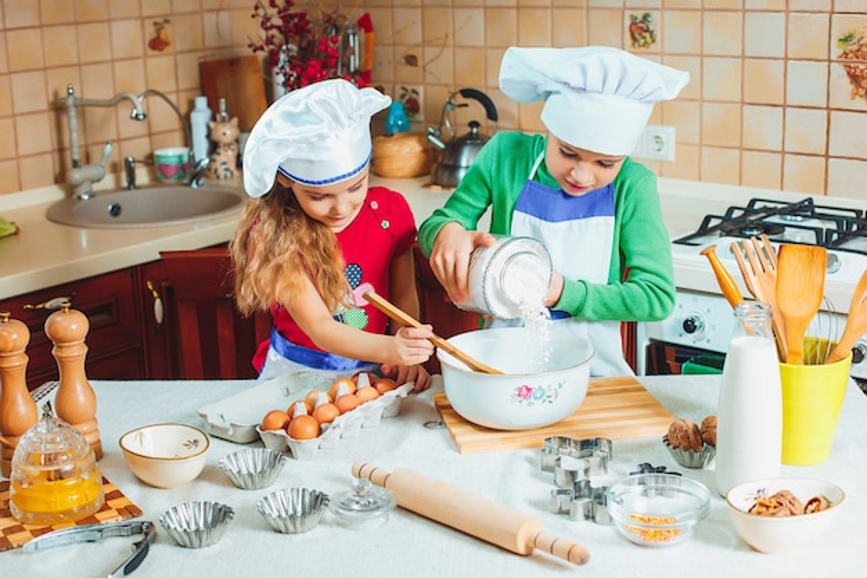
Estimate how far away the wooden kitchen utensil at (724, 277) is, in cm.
150.9
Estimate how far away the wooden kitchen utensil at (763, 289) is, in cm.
149.5
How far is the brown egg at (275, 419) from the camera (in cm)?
155.6
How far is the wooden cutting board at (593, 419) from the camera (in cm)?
160.8
